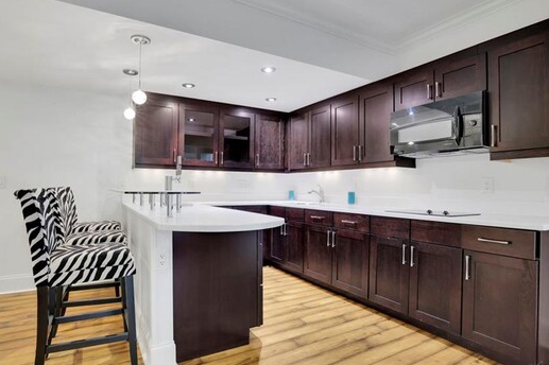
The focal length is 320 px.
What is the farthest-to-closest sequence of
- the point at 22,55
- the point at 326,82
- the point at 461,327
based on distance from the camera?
the point at 326,82 → the point at 22,55 → the point at 461,327

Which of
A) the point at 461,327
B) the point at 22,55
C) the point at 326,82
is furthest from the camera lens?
the point at 326,82

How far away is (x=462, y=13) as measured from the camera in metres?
2.83

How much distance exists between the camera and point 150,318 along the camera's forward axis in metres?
1.95

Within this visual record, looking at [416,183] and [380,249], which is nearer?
[380,249]

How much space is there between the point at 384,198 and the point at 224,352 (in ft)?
7.83

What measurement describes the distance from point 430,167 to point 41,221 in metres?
3.17

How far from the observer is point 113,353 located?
2108 millimetres

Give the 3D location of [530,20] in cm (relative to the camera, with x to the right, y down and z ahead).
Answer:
(192, -122, 250)

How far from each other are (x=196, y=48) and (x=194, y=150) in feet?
5.92

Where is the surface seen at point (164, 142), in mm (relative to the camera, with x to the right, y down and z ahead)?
(-1400, -502, 4073)

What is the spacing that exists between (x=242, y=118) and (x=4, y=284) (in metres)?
3.38

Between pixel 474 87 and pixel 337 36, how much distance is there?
129 centimetres

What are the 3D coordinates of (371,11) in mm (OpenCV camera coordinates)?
(822, -1462, 2806)

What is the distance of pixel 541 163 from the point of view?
241cm

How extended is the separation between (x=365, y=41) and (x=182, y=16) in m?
1.86

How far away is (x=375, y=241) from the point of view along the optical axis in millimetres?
2871

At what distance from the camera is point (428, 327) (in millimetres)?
2495

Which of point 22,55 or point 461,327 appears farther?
point 22,55

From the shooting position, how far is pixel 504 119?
2411 millimetres

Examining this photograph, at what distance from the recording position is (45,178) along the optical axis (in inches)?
141

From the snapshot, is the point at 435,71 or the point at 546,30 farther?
the point at 435,71

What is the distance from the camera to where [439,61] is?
2877mm
